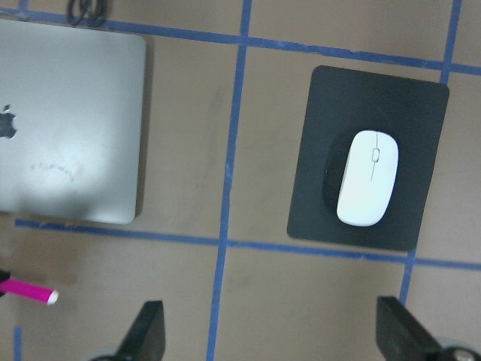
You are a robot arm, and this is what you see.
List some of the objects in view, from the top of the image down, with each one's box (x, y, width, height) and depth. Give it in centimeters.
- black cable: [66, 0, 41, 27]; 38.3 cm
- silver laptop: [0, 20, 146, 203]; 39.0 cm
- black mouse pad: [287, 66, 162, 185]; 40.6 cm
- white computer mouse: [337, 130, 61, 96]; 39.5 cm

